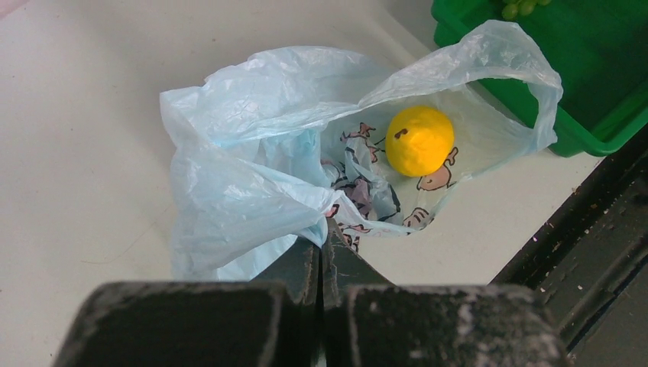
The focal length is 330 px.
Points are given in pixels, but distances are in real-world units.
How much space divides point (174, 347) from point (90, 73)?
1.767ft

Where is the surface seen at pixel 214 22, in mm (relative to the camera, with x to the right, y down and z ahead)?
(-156, -224, 454)

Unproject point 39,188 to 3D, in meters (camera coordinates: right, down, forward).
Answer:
(-0.356, 0.006, 0.403)

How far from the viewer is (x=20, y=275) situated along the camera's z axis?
37.6 centimetres

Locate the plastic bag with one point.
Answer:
(245, 153)

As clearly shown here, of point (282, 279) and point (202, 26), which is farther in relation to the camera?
point (202, 26)

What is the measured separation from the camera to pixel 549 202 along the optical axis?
37.2cm

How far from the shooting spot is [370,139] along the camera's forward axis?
1.233 ft

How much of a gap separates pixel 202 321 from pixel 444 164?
360mm

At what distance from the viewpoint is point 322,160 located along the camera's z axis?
359mm

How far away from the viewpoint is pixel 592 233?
0.356m

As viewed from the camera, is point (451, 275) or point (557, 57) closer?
point (451, 275)

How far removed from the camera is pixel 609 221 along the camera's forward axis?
14.13 inches

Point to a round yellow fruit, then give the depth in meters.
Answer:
(419,141), 0.321 meters

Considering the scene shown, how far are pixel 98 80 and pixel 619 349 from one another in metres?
0.680

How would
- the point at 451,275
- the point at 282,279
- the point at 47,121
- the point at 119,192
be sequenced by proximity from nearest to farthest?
the point at 282,279 → the point at 451,275 → the point at 119,192 → the point at 47,121

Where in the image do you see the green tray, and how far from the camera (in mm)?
(588, 85), 402 mm

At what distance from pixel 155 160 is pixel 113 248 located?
0.368 feet

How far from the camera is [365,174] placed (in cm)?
34.2

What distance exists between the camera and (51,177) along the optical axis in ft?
1.332
